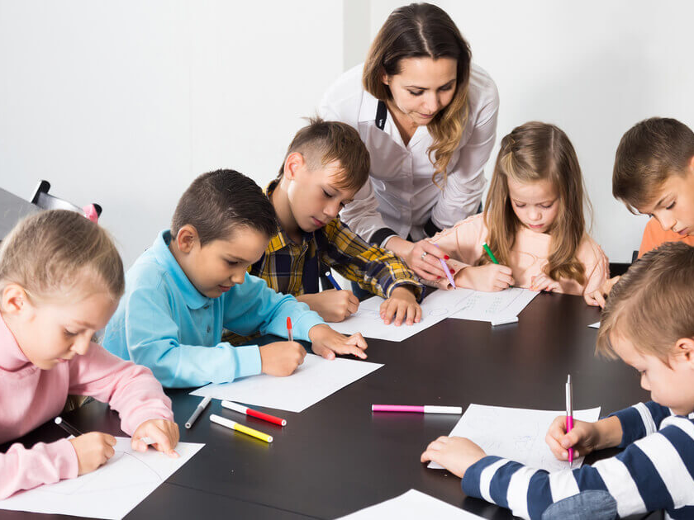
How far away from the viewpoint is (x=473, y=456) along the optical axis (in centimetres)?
98

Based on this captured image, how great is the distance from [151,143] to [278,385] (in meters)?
2.96

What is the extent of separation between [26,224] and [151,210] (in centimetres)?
312

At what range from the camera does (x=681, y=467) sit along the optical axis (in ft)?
2.84

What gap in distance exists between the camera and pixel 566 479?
895mm

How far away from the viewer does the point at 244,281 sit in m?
1.60

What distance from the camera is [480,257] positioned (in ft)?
7.28

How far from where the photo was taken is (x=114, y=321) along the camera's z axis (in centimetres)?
143

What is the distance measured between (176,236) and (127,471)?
1.79 ft

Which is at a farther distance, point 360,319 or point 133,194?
point 133,194

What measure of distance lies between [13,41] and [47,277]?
341cm

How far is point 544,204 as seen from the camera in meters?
2.06

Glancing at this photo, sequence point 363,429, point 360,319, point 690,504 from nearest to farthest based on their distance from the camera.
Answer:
point 690,504
point 363,429
point 360,319

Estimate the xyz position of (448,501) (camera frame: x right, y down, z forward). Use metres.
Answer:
(0.12, 0.29, 0.93)

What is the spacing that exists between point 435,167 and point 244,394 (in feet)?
3.84

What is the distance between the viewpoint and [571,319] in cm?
175

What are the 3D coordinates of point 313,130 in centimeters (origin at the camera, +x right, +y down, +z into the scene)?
(-8, -31, 190)

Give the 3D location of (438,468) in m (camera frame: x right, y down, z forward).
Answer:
(0.12, 0.27, 1.01)

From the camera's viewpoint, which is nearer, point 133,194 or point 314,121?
point 314,121

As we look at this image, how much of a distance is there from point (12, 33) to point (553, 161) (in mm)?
3043

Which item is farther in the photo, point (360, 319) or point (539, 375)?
point (360, 319)

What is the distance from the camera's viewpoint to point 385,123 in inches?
86.0

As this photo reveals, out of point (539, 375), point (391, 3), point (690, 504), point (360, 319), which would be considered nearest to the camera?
point (690, 504)
